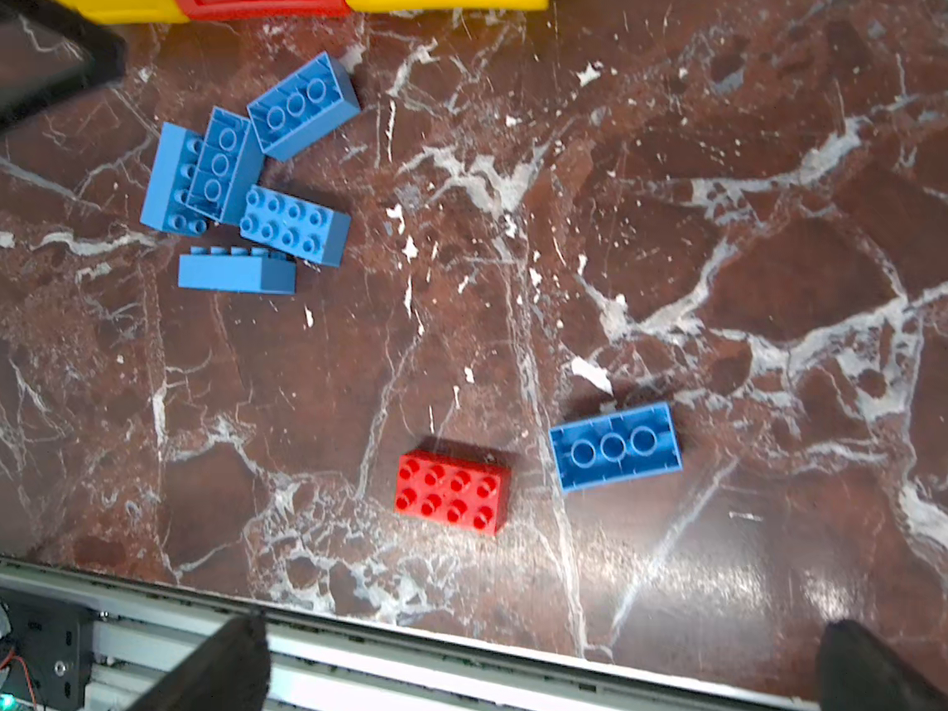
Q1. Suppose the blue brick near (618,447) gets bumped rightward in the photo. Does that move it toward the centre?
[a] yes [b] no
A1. [b] no

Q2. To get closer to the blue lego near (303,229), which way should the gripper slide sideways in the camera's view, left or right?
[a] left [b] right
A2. [a] left

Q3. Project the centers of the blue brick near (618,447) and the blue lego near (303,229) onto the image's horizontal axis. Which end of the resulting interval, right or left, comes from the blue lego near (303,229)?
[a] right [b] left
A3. [b] left

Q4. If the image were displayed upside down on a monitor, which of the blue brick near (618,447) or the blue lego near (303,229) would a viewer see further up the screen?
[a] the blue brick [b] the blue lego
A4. [a] the blue brick

